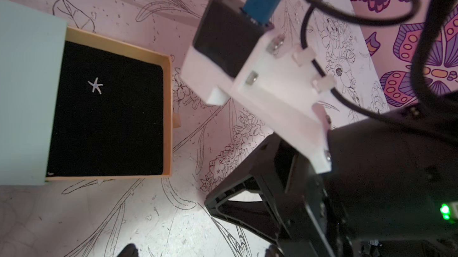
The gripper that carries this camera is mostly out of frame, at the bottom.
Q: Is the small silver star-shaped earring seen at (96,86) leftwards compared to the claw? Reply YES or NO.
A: YES
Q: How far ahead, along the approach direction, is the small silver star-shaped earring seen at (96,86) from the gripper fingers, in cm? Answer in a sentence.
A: In the pointing direction, the distance still to close between the jaws and the small silver star-shaped earring seen at (96,86) is 8.2cm.
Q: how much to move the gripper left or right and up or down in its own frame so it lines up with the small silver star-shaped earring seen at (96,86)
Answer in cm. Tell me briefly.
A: Go 7.2cm to the left and 5.2cm up.
